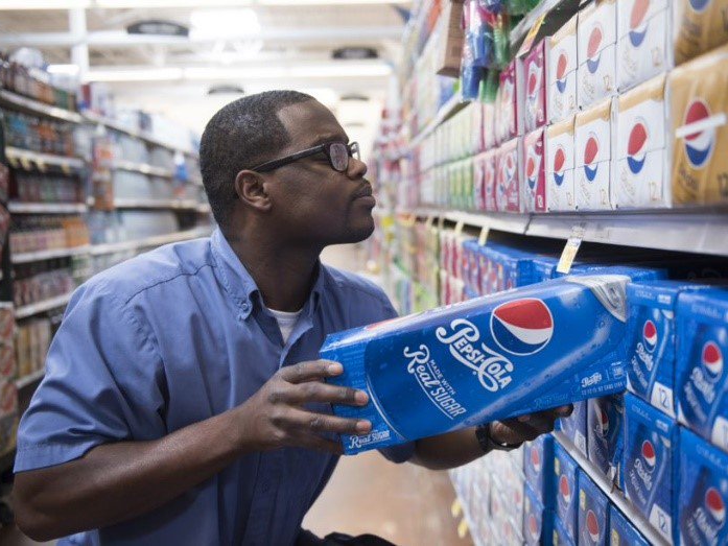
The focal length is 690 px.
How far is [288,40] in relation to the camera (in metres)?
10.4

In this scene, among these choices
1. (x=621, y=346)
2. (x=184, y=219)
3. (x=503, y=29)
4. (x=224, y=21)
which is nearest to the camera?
(x=621, y=346)

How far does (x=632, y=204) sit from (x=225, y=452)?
843mm

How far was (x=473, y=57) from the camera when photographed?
2086 millimetres

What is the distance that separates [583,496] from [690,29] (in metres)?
0.99

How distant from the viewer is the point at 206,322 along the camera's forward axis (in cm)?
150

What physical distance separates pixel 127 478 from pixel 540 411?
30.4 inches

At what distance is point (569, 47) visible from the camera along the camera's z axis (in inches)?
58.2

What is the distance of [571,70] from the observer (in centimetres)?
148

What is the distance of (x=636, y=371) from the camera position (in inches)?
45.2

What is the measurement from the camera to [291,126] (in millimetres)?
1593

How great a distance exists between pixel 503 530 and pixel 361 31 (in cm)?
856

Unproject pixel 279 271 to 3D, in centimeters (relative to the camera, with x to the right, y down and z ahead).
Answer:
(-20, 0, 165)

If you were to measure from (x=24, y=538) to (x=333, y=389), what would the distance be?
2.84 meters

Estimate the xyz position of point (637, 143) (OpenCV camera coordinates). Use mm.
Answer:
(453, -214, 1140)

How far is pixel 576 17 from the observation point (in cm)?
144

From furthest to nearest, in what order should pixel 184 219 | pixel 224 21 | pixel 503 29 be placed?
pixel 184 219 → pixel 224 21 → pixel 503 29

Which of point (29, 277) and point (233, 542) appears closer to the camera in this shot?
point (233, 542)

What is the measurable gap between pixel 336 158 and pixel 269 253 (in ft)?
0.90

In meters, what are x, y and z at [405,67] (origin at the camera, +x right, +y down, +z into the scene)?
(0.36, -1.75, 5.89)

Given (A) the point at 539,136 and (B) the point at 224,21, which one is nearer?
(A) the point at 539,136

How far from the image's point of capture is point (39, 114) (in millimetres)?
5898

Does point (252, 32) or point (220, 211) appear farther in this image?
point (252, 32)
